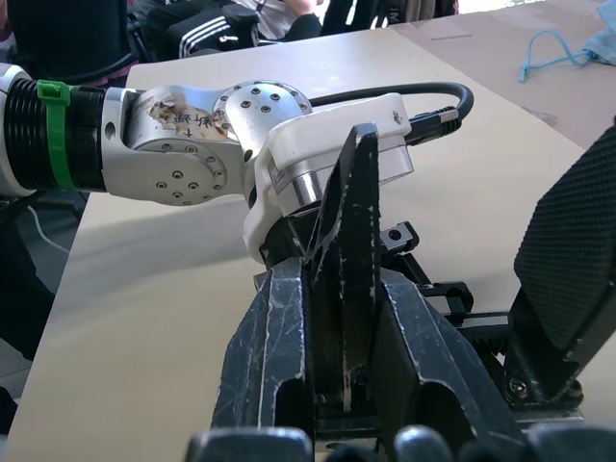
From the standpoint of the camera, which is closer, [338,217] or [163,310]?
[338,217]

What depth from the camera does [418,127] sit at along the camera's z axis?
0.459 feet

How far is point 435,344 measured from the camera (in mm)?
64

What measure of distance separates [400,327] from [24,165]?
0.20 metres

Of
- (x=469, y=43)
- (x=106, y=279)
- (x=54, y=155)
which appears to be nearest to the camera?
(x=54, y=155)

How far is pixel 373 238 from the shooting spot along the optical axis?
0.07 m

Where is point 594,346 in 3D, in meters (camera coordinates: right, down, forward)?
(0.067, 0.027, 0.086)

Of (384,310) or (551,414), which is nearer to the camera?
(384,310)

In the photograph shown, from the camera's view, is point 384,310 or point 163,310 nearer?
point 384,310

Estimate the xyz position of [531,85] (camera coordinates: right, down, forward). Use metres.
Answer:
(0.228, -0.147, 0.375)

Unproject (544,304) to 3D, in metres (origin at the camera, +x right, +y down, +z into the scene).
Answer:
(0.060, 0.019, 0.094)

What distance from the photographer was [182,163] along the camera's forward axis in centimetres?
19.7

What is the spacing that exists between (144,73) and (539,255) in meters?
0.57

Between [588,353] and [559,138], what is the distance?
27.2 cm

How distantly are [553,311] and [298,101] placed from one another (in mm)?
163

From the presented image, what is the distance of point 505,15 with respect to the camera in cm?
55.6

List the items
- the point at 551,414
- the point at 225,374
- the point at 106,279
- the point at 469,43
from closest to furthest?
the point at 225,374, the point at 551,414, the point at 106,279, the point at 469,43

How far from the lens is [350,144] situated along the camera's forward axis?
0.07 metres

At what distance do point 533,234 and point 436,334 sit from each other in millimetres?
47

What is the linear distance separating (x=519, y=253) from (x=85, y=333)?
21.7cm

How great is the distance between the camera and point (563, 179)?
0.08 m

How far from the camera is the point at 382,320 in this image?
7.3 centimetres

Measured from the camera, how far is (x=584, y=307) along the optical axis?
0.08 meters
